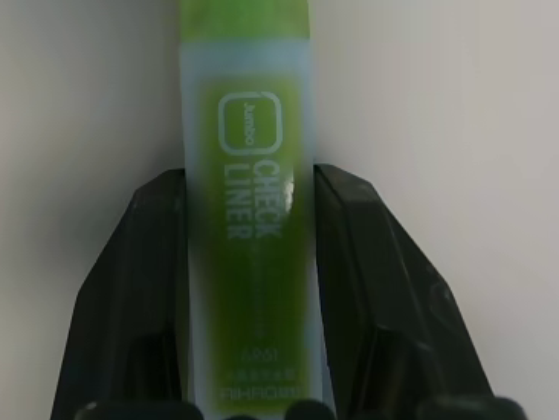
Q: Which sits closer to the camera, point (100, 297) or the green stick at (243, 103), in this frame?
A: Point (100, 297).
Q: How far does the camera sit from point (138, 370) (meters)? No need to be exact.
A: 0.08 meters.
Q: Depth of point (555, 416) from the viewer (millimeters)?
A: 137 millimeters.
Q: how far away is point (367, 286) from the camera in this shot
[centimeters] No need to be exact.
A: 9 centimeters.
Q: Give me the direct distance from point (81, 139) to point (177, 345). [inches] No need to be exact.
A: 2 inches.
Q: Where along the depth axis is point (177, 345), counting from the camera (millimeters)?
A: 82 millimeters.
